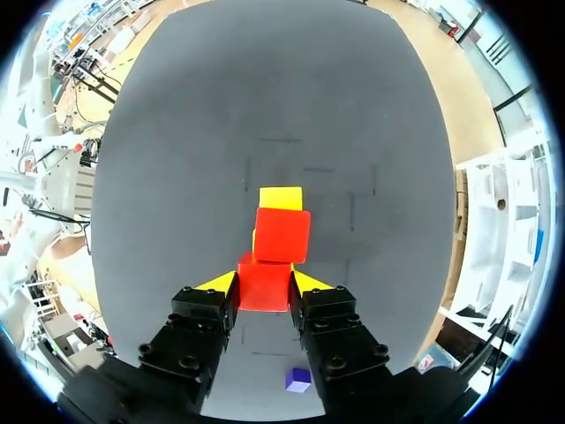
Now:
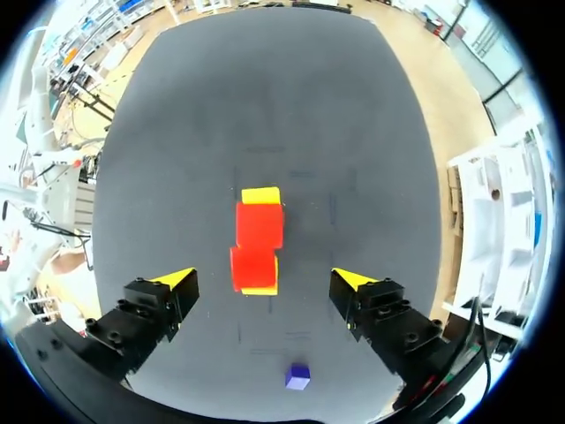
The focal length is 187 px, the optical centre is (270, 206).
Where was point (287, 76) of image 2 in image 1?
[305, 64]
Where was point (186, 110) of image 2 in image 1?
[195, 95]
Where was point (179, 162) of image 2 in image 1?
[186, 151]
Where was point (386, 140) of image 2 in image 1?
[406, 140]
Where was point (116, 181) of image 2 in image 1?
[117, 170]
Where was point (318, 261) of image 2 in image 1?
[332, 264]
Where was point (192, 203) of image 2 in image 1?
[199, 196]
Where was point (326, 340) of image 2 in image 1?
hidden
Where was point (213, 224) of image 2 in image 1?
[221, 220]
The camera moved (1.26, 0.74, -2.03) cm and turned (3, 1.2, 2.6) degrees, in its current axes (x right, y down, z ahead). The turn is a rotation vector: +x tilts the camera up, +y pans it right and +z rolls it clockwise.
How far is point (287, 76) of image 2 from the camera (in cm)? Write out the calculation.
In image 1: (305, 64)
Lens distortion: too large to triangulate
Depth ≈ 26.4 cm
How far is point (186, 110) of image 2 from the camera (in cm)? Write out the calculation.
In image 1: (195, 95)
Lens distortion: too large to triangulate
Depth ≈ 26.8 cm
